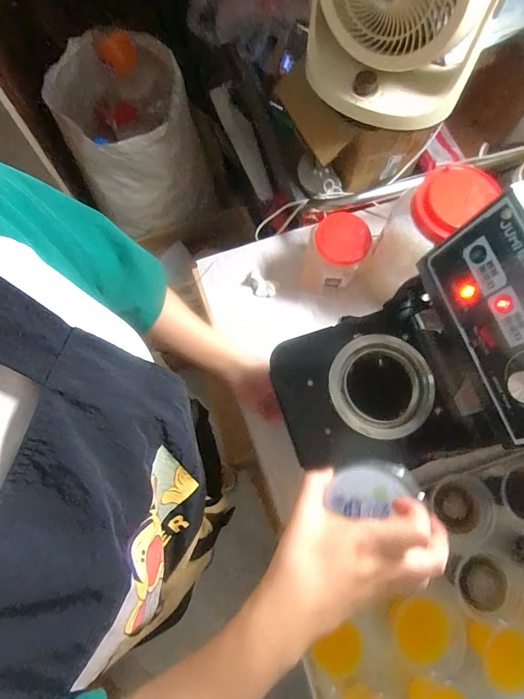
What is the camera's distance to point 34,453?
0.773 ft

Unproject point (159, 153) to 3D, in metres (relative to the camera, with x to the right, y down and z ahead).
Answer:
(-0.232, -0.443, 0.884)

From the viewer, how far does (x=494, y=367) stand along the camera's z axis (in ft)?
1.182

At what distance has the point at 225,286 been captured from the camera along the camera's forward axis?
0.722 metres

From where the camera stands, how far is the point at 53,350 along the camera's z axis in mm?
251

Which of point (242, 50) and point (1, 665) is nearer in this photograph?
point (1, 665)

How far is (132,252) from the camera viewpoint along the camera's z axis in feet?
1.540

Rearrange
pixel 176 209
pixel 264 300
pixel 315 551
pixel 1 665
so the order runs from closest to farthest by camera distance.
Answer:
pixel 1 665 → pixel 315 551 → pixel 264 300 → pixel 176 209

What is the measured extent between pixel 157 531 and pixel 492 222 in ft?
1.271

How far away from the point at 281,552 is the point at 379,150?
2.231 feet

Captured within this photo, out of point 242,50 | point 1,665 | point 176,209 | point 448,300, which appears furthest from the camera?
point 176,209

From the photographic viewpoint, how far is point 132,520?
0.284m

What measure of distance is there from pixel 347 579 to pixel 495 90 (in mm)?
911

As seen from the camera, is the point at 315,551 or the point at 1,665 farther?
the point at 315,551

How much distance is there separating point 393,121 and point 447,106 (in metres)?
0.080

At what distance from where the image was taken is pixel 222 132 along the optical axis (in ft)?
3.594

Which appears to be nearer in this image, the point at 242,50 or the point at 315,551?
the point at 315,551

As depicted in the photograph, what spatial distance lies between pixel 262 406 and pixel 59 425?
0.380 metres

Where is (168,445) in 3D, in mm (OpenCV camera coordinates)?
(-79, 82, 334)

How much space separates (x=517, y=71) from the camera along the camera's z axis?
0.709 m

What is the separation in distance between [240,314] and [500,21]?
0.603 meters

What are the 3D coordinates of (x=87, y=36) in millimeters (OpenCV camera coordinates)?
(-400, -719, 899)

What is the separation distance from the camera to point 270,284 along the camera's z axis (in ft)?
2.326
